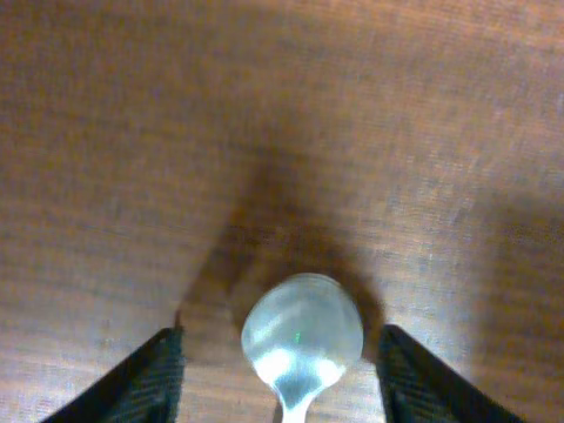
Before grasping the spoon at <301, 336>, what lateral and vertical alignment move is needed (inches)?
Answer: right: 0.2 in, then up: 0.3 in
